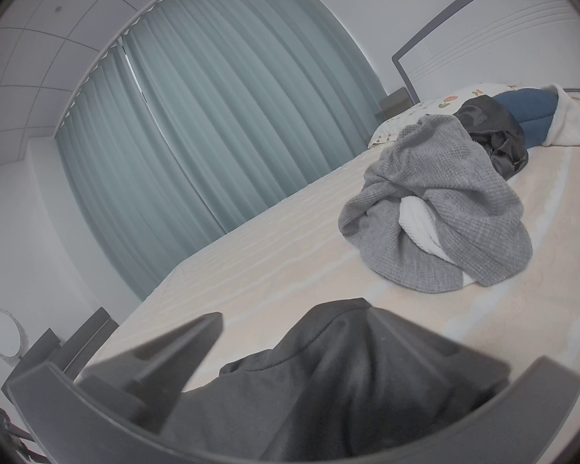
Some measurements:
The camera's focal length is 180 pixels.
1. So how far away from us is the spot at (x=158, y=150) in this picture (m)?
1.20 meters
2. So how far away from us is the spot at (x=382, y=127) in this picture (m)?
0.78 meters
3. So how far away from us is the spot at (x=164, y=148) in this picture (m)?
1.20 meters
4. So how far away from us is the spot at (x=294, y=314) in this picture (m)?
0.19 meters
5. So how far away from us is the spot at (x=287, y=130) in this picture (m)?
1.17 meters
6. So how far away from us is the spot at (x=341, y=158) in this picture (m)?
1.24 meters
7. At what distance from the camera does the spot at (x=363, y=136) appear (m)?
1.24 meters
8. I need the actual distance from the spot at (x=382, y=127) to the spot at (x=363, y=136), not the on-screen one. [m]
0.51 meters
